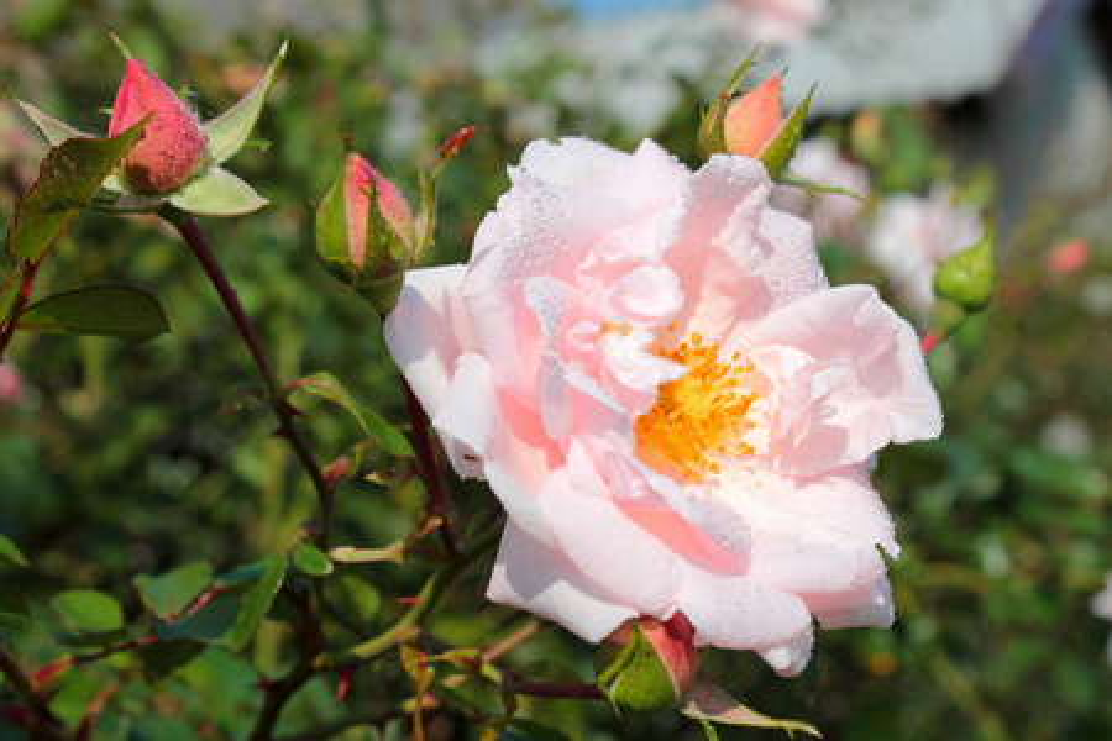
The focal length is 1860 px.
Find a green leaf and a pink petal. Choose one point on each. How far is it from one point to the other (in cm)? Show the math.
Green leaf: at (100, 314), depth ≈ 26.6 cm
Pink petal: at (866, 384), depth ≈ 28.6 cm
Difference in the image plane ≈ 11.3 cm
Depth difference = 28.6 - 26.6 = 2.0 cm
Total distance = √(difference in the image plane² + depth difference²) = √(11.3² + 2.0²) = 11.5 cm
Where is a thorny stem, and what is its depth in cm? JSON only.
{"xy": [260, 361], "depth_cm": 27.5}
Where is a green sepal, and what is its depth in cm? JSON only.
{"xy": [376, 245], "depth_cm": 25.5}
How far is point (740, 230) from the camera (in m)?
0.283
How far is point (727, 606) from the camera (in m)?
0.253
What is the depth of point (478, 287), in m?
0.253
